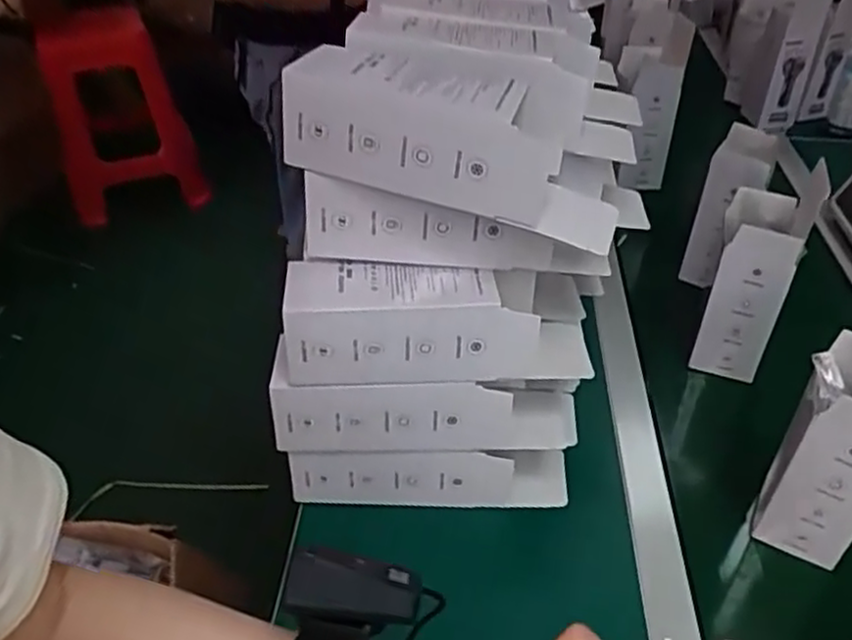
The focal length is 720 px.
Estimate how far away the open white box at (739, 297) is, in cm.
78.4
